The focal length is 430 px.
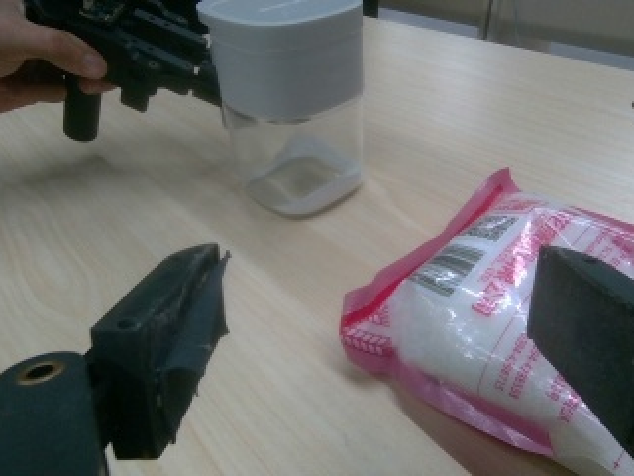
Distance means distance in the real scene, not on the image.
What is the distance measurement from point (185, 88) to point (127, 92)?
0.035m

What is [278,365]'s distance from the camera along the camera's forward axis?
191 millimetres

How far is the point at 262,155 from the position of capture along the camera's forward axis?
24.8cm

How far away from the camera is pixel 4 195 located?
1.034ft

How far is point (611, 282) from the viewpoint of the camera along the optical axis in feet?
0.250

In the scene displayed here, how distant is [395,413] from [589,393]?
102 mm

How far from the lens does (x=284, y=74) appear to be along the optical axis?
0.215 m

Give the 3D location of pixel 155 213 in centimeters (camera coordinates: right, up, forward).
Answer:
(-10.6, 1.6, 28.7)

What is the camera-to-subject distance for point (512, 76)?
0.432 meters

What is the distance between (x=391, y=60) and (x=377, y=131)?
178mm

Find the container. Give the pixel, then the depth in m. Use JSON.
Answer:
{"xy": [288, 98], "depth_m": 0.222}

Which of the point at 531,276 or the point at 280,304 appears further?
the point at 280,304

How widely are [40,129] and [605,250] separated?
442mm

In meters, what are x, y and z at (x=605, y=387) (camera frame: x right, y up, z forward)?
(0.052, -0.027, 0.074)

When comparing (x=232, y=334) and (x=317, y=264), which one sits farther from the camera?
(x=317, y=264)

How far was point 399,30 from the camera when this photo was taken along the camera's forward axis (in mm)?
573

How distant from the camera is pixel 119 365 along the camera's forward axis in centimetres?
6.3

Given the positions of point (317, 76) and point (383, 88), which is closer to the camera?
point (317, 76)

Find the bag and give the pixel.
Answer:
[524, 296]
